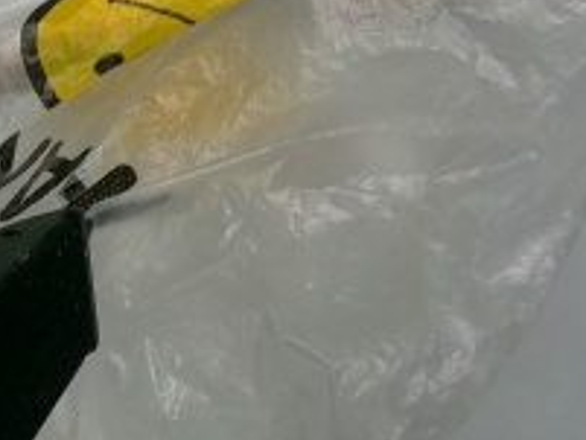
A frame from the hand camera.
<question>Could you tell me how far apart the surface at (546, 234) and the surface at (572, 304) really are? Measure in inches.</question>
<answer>1.0 in</answer>
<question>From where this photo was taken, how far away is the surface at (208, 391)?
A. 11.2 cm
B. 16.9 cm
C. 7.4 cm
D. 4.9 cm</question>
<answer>B</answer>
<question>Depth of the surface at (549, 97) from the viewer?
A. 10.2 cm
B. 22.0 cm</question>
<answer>B</answer>
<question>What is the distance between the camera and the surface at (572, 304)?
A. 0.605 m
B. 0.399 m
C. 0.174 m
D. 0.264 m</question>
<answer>C</answer>
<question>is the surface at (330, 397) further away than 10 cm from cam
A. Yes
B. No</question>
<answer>A</answer>
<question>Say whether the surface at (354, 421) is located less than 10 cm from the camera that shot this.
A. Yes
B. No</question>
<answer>B</answer>
